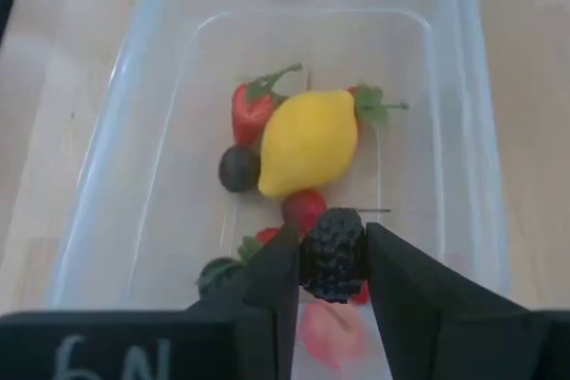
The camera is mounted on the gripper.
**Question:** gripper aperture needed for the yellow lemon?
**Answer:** I'd say 4.3 cm.

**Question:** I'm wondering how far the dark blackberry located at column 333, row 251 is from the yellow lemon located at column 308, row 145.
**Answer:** I'd say 5.9 cm.

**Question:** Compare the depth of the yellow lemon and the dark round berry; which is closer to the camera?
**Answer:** It looks like the yellow lemon is nearer.

